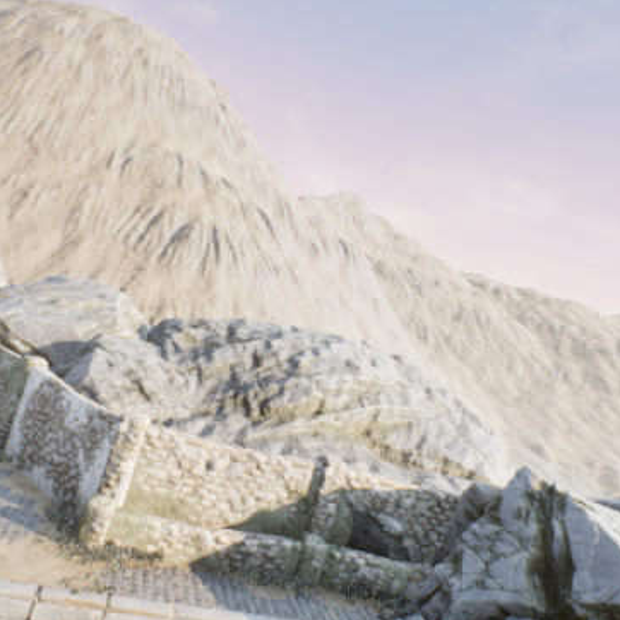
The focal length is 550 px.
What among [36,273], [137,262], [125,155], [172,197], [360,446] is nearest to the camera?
[360,446]

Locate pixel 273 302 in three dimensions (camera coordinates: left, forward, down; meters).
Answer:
(3.95, 57.96, -1.02)

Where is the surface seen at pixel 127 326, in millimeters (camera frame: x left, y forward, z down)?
(8964, 26851, 705)

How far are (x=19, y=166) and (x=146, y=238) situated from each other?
52.3 feet

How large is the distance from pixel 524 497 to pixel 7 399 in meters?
16.5

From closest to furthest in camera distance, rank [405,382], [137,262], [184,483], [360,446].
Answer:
1. [184,483]
2. [360,446]
3. [405,382]
4. [137,262]

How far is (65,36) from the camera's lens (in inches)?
2946

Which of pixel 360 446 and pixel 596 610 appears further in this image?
pixel 360 446

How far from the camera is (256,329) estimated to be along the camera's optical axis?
2934cm

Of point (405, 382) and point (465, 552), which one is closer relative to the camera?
point (465, 552)

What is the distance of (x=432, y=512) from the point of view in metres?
18.2

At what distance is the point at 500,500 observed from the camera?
1524 cm

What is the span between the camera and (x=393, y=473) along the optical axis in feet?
66.8

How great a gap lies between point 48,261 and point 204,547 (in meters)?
38.7

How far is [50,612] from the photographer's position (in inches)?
465

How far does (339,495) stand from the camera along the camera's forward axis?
56.4 feet

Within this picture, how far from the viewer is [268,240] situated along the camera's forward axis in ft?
221

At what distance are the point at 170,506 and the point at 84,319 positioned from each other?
12461 mm

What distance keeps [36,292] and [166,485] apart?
18.7m

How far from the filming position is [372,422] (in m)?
24.1

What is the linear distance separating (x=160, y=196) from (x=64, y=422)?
1879 inches

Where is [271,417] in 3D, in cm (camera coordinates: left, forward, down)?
(154, 2202, 411)

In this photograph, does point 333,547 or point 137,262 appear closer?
point 333,547
